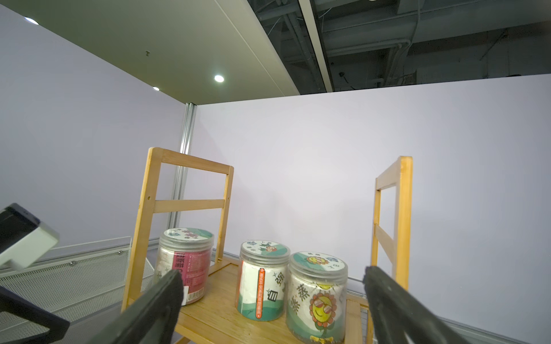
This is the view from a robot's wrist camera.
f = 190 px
### Tool tip moves 26 centimeters along its heading. Still short of the jar located at (318,273) afterwards?
No.

### Where is the jar located at (318,273) left-right relative to the gripper fingers, and how far, in centimetres? A rough figure will do.
6 centimeters right.

